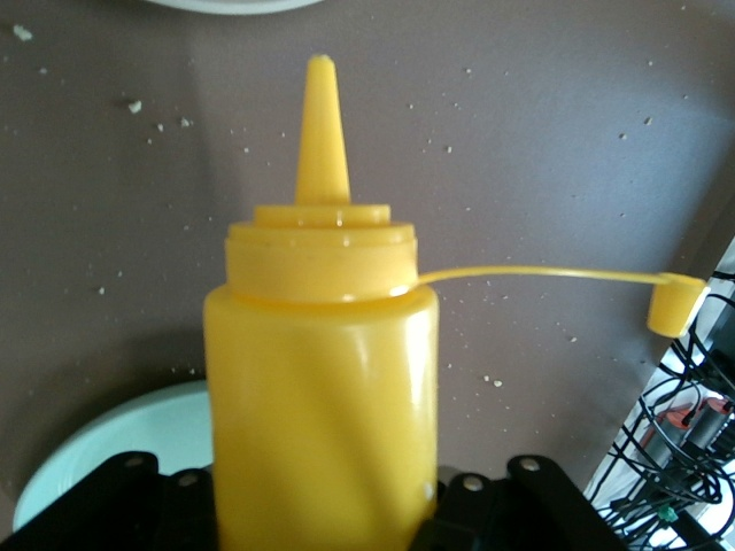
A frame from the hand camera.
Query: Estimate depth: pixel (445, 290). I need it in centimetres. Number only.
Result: 29.4
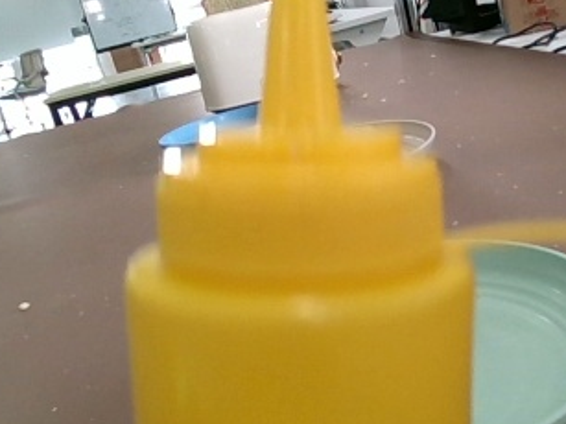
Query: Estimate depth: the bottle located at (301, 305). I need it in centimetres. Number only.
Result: 8.5
